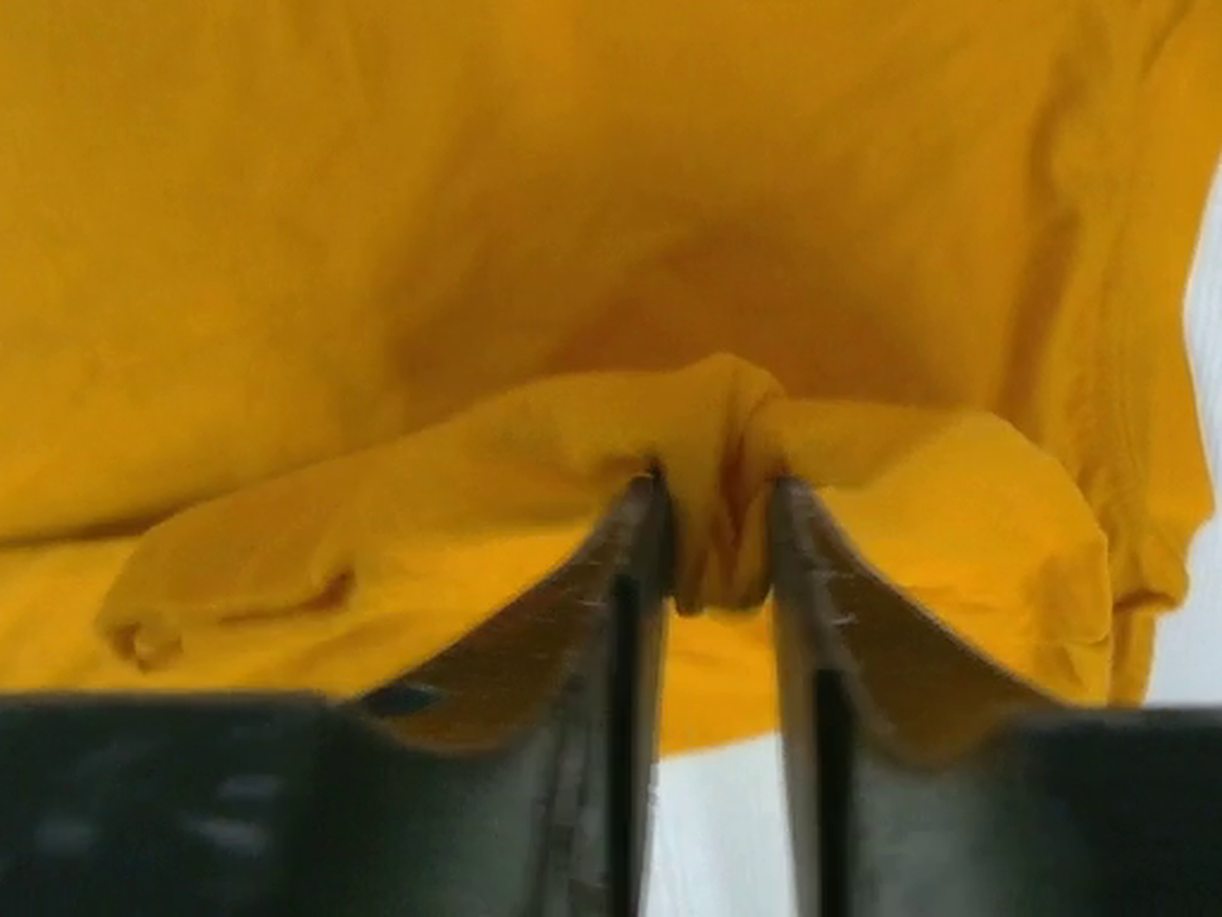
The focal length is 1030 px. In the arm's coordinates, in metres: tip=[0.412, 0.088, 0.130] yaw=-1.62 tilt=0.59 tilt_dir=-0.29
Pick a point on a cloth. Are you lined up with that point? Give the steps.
Cloth: at (398, 144)
Where the gripper would land: (714, 479)
Error right in the image ≈ -0.057 m
Error up in the image ≈ 0.040 m
Image right, in the arm's axes = (cos(yaw), sin(yaw)) = (cos(-1.62), sin(-1.62)) = (-0.049, -0.999)
Image up, in the arm's axes = (-sin(yaw), cos(yaw)) = (0.999, -0.049)
Move = error right × image right + error up × image up = -0.057 × (-0.049, -0.999) + 0.040 × (0.999, -0.049) = (0.043, 0.055) m
New position = tip + move = (0.412, 0.088) + (0.043, 0.055) = (0.455, 0.143) m
Distance to move = √(0.043² + 0.055²) = 0.070 m
Lined up (within 0.02 m)? 0.070 ≥ 0.02, so no
